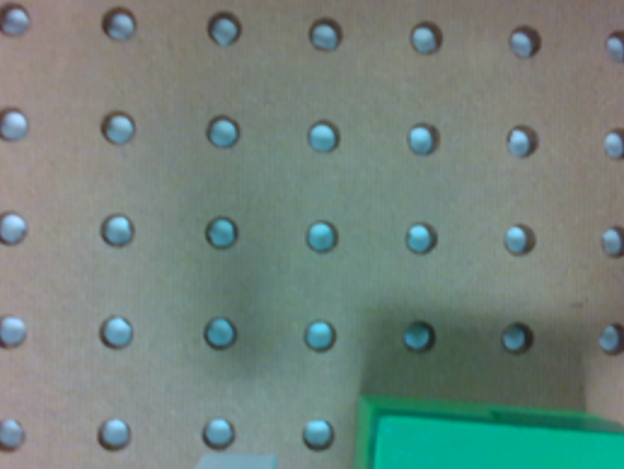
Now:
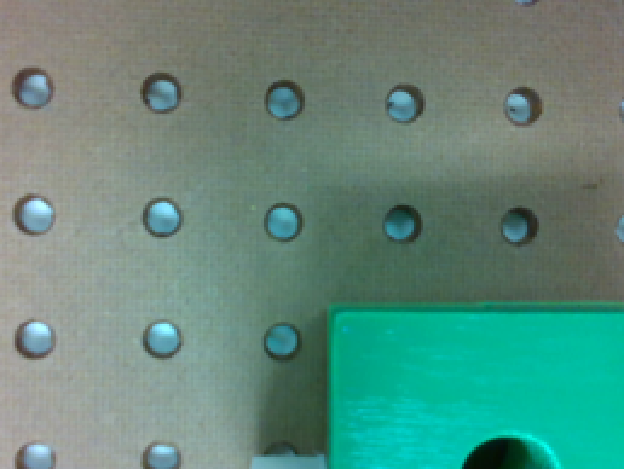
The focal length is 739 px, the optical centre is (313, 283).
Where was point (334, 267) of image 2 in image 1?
[362, 373]
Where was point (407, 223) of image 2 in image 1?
[423, 333]
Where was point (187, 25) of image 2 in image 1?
[242, 177]
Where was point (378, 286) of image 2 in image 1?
[399, 389]
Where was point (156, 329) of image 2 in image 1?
[213, 425]
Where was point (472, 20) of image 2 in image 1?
[477, 169]
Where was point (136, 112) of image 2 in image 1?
[201, 249]
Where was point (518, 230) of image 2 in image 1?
[517, 339]
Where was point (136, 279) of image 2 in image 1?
[198, 384]
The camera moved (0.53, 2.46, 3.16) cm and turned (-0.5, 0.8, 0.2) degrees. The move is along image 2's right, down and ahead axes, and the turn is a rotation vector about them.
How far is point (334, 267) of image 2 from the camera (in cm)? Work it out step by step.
In image 1: (362, 373)
Lens distortion: small
Without the rotation = (362, 373) rotated by (0.5, -0.8, -0.2) degrees = (352, 366)
Shift in y = 366 − 267 = 99 px
Pixels from centre = 366 − 283 = 83 px
Depth = (focal length × move down − pixels from centre × move ahead) / shift = (739 × 2.46 − 83 × 3.16) / 99 = (1817.94 − 262.28) / 99 = 1555.66 / 99 = 15.7 cm
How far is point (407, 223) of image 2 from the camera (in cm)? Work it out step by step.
In image 1: (423, 333)
Lens distortion: small
Without the rotation = (423, 333) rotated by (0.5, -0.8, -0.2) degrees = (413, 326)
Shift in y = 326 − 223 = 103 px
Pixels from centre = 326 − 283 = 43 px
Depth = (focal length × move down − pixels from centre × move ahead) / shift = (739 × 2.46 − 43 × 3.16) / 103 = (1817.94 − 135.88) / 103 = 1682.06 / 103 = 16.3 cm
